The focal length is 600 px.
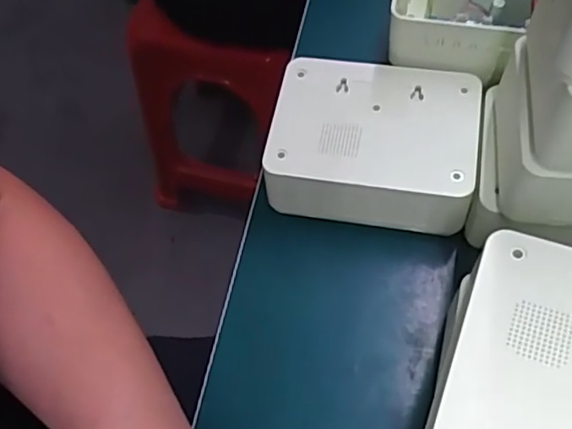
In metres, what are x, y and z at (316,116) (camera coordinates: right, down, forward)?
(0.021, -0.068, 0.416)

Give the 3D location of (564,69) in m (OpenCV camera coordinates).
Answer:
(0.121, -0.063, 0.260)

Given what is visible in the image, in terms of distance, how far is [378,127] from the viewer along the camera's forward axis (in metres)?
0.407

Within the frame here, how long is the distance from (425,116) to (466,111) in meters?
0.027

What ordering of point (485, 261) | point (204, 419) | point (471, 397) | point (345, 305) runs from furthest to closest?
point (345, 305) > point (204, 419) > point (485, 261) > point (471, 397)

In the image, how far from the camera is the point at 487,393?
267mm

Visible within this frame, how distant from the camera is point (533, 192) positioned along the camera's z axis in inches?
13.00

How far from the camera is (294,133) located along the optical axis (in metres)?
0.408

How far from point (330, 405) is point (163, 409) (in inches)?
4.13

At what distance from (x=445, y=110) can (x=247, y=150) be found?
41.10 inches

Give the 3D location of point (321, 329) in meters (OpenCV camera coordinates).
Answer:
(0.024, 0.077, 0.403)

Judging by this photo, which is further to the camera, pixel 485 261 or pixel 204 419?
pixel 204 419

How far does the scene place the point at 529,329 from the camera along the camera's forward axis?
0.278 meters

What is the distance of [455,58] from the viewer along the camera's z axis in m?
0.418

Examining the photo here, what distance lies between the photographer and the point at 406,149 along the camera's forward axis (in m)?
0.394

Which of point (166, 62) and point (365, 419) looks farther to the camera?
point (166, 62)

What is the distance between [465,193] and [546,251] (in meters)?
0.087

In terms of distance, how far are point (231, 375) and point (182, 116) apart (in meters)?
1.160

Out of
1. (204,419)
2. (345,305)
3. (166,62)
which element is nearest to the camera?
(204,419)

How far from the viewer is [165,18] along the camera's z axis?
905mm

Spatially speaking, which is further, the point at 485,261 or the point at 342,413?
the point at 342,413

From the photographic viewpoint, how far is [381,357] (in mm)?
389

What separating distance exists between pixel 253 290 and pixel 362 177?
0.108 meters
